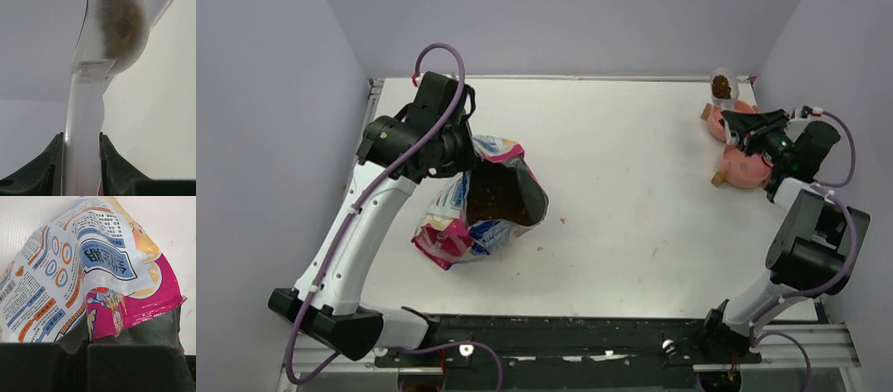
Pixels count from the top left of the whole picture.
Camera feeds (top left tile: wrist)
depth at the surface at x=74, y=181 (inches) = 4.4
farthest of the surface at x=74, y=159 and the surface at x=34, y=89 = surface at x=34, y=89
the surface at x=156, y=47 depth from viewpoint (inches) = 20.8
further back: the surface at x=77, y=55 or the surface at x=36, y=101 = surface at x=36, y=101
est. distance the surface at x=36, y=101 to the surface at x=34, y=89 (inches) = 5.7
